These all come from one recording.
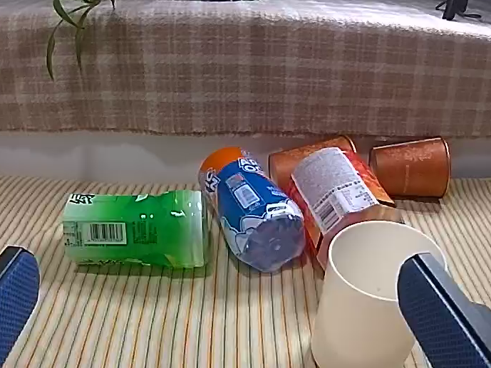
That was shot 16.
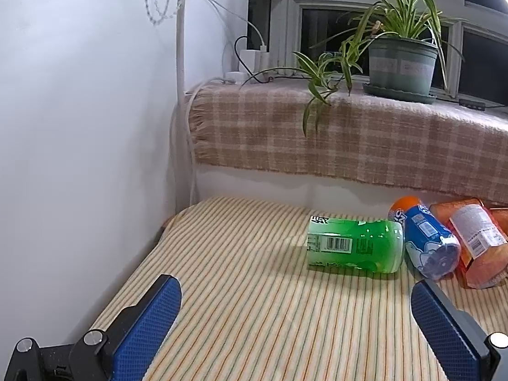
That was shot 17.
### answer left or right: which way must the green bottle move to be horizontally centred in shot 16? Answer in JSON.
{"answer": "right"}

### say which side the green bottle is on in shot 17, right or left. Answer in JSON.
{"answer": "right"}

